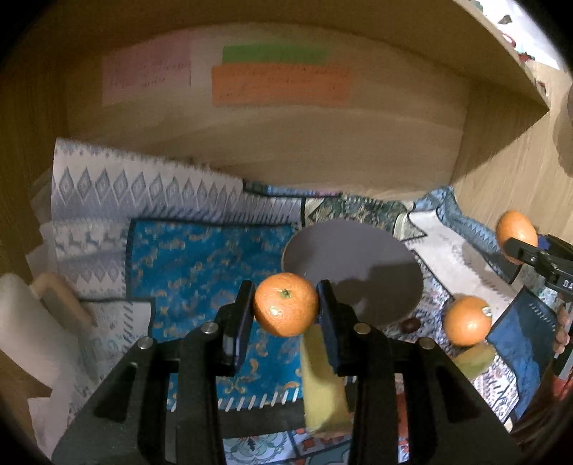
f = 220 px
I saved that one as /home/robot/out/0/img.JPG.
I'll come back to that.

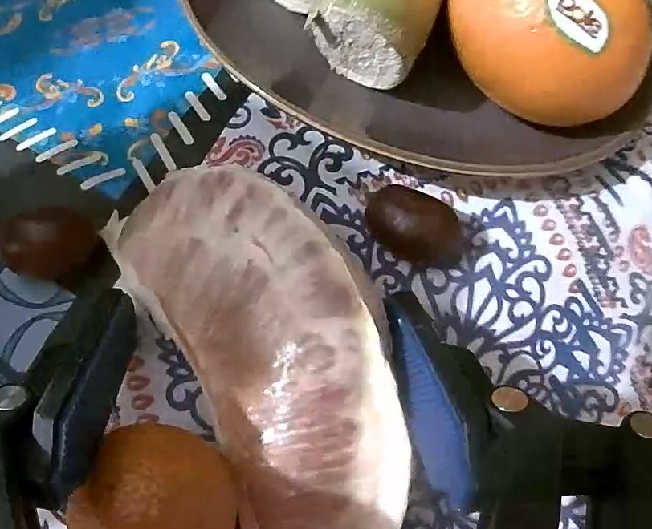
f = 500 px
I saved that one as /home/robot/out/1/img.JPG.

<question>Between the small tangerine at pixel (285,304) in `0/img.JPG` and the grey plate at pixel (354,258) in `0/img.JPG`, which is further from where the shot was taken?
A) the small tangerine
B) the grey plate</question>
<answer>B</answer>
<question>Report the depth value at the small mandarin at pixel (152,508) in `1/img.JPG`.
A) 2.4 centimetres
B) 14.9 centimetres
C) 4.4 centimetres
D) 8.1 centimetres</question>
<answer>D</answer>
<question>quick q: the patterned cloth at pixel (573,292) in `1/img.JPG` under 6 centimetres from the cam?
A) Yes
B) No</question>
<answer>B</answer>
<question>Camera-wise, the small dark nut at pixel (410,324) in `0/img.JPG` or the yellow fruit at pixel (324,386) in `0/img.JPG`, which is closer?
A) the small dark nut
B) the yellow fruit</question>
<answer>B</answer>
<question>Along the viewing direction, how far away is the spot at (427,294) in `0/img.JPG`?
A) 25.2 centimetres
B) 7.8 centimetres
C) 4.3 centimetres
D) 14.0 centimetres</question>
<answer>A</answer>
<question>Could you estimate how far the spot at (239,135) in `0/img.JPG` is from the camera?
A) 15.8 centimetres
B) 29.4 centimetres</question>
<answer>B</answer>
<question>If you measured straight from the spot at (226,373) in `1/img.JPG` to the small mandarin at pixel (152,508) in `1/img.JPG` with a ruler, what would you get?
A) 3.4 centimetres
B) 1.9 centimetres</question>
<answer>A</answer>
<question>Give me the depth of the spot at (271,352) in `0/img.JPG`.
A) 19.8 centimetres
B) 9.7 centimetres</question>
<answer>A</answer>
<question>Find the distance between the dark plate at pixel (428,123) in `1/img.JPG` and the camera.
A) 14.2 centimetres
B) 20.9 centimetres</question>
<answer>A</answer>
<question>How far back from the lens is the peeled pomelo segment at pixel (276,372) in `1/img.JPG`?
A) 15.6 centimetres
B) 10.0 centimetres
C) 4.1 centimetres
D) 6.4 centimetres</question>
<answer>B</answer>
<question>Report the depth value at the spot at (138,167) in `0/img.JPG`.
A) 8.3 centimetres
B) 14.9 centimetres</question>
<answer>B</answer>
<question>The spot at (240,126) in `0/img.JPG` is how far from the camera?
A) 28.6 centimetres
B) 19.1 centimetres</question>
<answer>A</answer>
